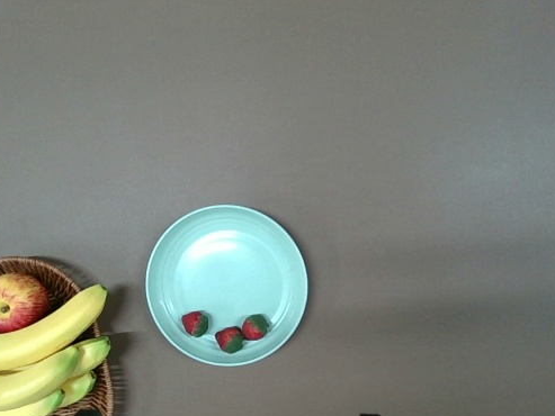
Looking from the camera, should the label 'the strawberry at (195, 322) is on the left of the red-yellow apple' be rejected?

yes

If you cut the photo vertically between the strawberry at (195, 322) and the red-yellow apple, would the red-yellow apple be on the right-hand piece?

no

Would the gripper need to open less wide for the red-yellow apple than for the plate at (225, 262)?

yes

